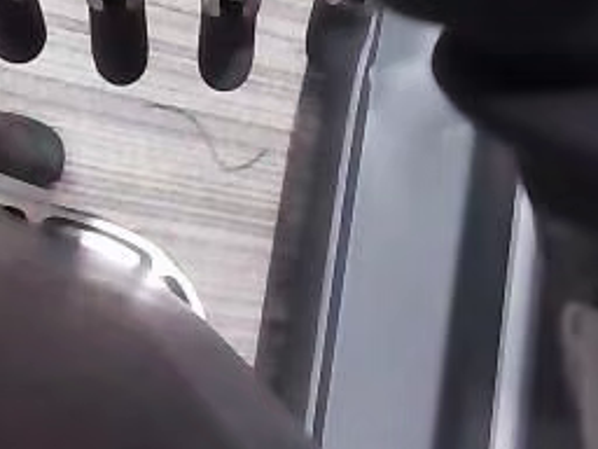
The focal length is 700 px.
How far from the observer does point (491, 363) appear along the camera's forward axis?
1.873 ft

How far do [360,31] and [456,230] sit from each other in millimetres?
168

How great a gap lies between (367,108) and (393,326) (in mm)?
162

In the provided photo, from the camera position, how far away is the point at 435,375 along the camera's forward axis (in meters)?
0.551

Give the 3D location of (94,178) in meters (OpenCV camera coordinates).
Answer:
(-0.174, -0.039, 0.585)

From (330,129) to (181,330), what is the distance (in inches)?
21.04

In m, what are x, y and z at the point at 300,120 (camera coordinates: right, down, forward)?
(-0.001, -0.096, 0.665)

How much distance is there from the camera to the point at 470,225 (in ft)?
1.878

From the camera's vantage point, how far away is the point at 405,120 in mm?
554

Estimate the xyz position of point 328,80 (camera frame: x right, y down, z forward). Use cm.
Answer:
(2.5, -13.3, 67.2)

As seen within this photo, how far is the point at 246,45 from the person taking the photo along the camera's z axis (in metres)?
0.197

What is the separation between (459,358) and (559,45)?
504 millimetres

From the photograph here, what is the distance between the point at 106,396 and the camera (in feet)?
0.199

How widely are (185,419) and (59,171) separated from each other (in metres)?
0.547

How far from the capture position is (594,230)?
0.092 meters

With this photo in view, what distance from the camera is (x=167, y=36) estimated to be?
0.617m

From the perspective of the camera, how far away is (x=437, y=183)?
0.563 m
